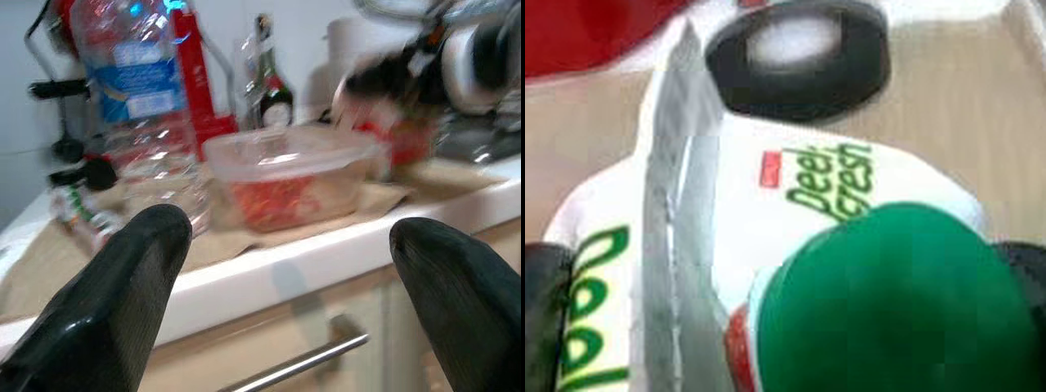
- d_depth(the surface at x=844, y=86, the surface at x=878, y=291) (centimetres): 23
- the green-capped carton @ x=850, y=356 distance from the surface at x=621, y=244 (centimetres): 3
- depth of the green-capped carton @ x=850, y=356 (centimetres): 7
